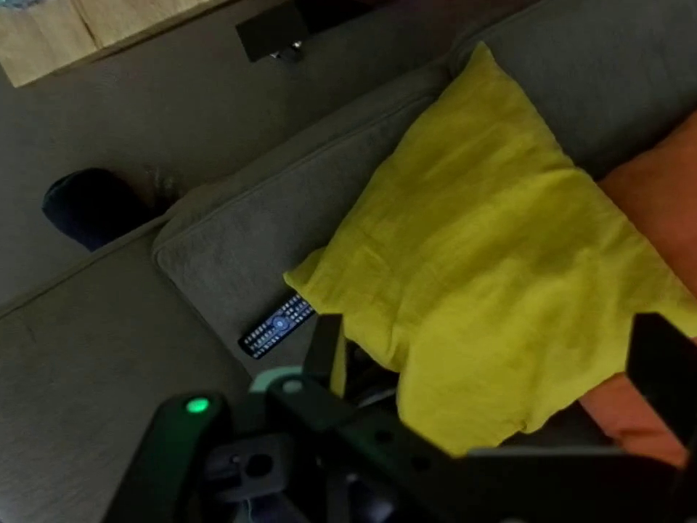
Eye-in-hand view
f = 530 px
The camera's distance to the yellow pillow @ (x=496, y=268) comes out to twenty-three inches.
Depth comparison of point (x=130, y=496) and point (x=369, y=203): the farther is point (x=369, y=203).
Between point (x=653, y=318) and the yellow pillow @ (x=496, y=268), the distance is eighteen inches.
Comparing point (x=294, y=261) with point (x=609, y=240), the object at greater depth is point (x=294, y=261).
